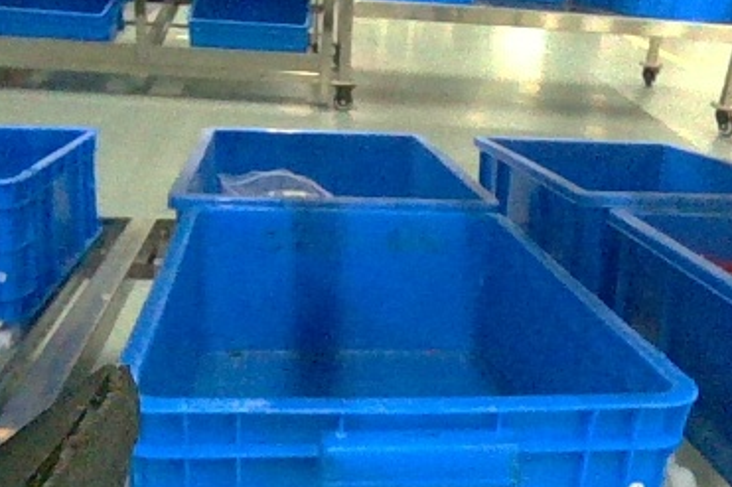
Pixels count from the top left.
The gripper's remaining advance to be level with the blue crate located at (454, 464) is 0.219 m.
Seen from the wrist camera, the blue crate located at (454, 464) sits off the gripper axis vertically, at 0.235 m down.
For the fingers to line up with the blue crate located at (454, 464), the hand should shift 0.033 m right.
